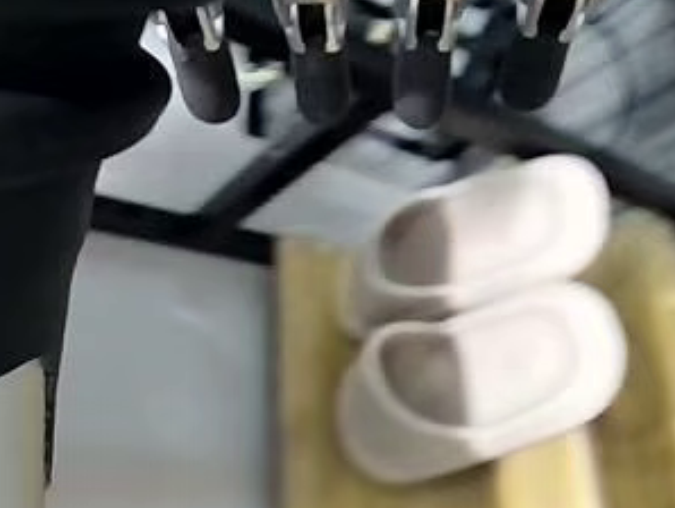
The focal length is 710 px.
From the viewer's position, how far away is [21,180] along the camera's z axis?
6.3 centimetres

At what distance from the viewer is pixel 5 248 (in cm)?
6.7

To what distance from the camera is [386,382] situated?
1.552 ft

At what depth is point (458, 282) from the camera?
18.89 inches

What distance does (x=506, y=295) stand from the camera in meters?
0.471

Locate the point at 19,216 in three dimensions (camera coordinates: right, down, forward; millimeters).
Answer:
(-29, -3, 67)

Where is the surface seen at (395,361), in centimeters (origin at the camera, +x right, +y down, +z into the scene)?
(3.9, 7.2, 47.8)

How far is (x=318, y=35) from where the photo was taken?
160mm

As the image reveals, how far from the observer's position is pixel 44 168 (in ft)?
0.207

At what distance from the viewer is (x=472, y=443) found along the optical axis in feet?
1.483

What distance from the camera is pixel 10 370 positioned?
7.5 centimetres

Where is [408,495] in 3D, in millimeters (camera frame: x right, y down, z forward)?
(53, 176, 523)
